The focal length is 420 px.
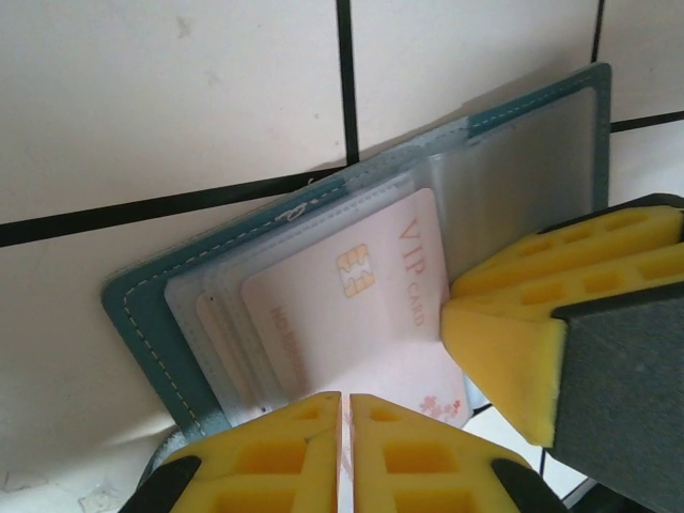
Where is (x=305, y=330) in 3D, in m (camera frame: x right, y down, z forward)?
(-0.009, 0.018, 0.104)

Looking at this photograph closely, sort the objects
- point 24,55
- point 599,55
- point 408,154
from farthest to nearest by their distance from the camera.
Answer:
point 599,55 > point 408,154 > point 24,55

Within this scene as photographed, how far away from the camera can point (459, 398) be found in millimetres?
144

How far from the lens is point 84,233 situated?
79mm

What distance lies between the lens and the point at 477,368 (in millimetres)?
111

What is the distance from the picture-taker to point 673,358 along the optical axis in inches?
3.10

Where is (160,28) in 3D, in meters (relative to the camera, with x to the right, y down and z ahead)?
(-0.033, -0.042, 0.076)

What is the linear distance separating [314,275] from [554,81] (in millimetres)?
102

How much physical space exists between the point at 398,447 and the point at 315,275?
4.5 centimetres

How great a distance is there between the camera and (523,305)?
98mm

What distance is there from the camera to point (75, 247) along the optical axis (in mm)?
79

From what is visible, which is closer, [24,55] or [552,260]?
[24,55]

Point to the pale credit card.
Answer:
(353, 321)

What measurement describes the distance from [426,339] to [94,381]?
87 millimetres

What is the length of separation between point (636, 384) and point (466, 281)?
0.169ft

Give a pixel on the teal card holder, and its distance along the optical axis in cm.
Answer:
(137, 312), 8.5 cm

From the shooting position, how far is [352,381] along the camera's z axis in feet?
0.379

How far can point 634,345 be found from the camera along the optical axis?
0.266 ft

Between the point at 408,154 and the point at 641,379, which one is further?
the point at 408,154
